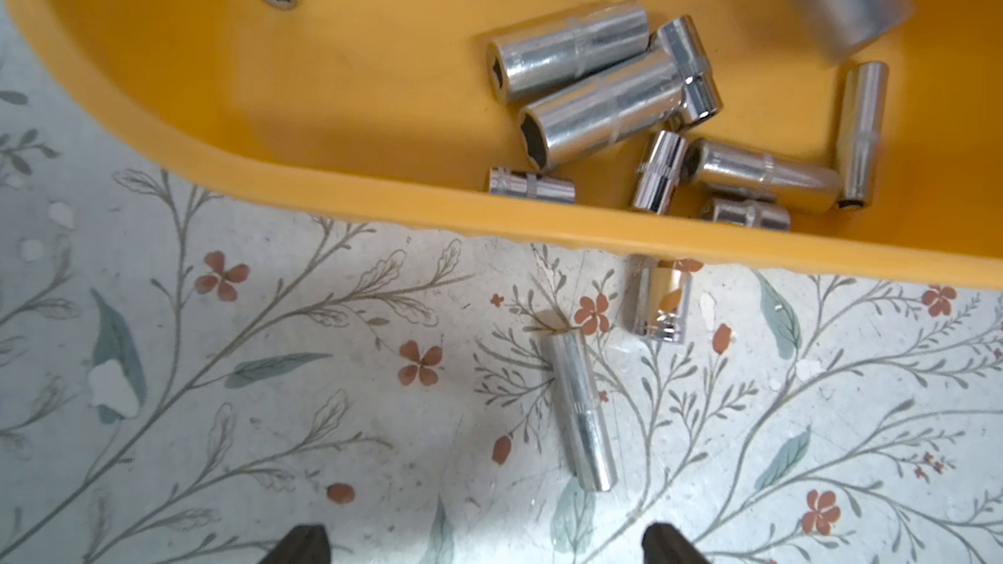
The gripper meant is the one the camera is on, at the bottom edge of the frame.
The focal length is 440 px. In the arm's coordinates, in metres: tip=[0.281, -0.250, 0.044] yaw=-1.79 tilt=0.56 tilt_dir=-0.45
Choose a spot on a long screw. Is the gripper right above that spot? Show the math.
Long screw: at (580, 409)
Where the gripper would land: (479, 485)
Offset right in the image ≈ 0.031 m
Offset up in the image ≈ 0.021 m
Image right, in the arm's axes = (cos(yaw), sin(yaw)) = (cos(-1.79), sin(-1.79)) = (-0.217, -0.976)
Image up, in the arm's axes = (-sin(yaw), cos(yaw)) = (0.976, -0.217)
Move = offset right × image right + offset up × image up = 0.031 × (-0.217, -0.976) + 0.021 × (0.976, -0.217) = (0.014, -0.035) m
Target = tip + move = (0.281, -0.250) + (0.014, -0.035) = (0.295, -0.285) m
Length of the move = √(0.014² + (-0.035)²) = 0.038 m
Lined up (within 0.02 m)? 0.038 ≥ 0.02, so no
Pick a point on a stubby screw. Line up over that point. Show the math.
Stubby screw: at (663, 299)
Where the gripper would land: (479, 485)
Offset right in the image ≈ 0.060 m
Offset up in the image ≈ 0.053 m
Image right, in the arm's axes = (cos(yaw), sin(yaw)) = (cos(-1.79), sin(-1.79)) = (-0.217, -0.976)
Image up, in the arm's axes = (-sin(yaw), cos(yaw)) = (0.976, -0.217)
Move = offset right × image right + offset up × image up = 0.060 × (-0.217, -0.976) + 0.053 × (0.976, -0.217) = (0.039, -0.070) m
Target = tip + move = (0.281, -0.250) + (0.039, -0.070) = (0.320, -0.320) m
Length of the move = √(0.039² + (-0.070)²) = 0.080 m
Lined up before the move (within 0.02 m)? 0.080 ≥ 0.02, so no
